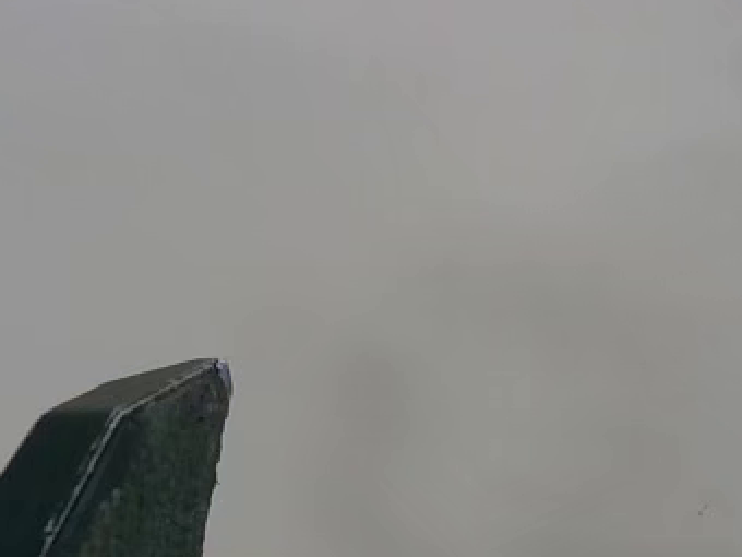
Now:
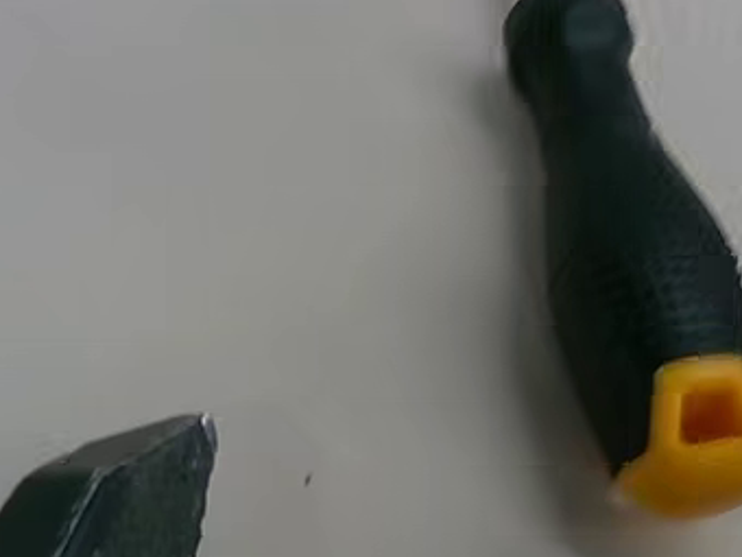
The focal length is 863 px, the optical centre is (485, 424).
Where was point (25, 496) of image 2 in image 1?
on the gripper
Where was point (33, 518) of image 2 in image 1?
on the gripper
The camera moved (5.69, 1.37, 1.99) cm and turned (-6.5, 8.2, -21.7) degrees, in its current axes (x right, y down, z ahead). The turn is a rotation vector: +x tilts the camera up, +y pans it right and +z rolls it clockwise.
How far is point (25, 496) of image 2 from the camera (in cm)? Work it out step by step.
In image 1: it moves with the camera, so can't triangulate
Estimated depth ≈ 6.9 cm
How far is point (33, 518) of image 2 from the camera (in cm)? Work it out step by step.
In image 1: it moves with the camera, so can't triangulate
Estimated depth ≈ 6.6 cm
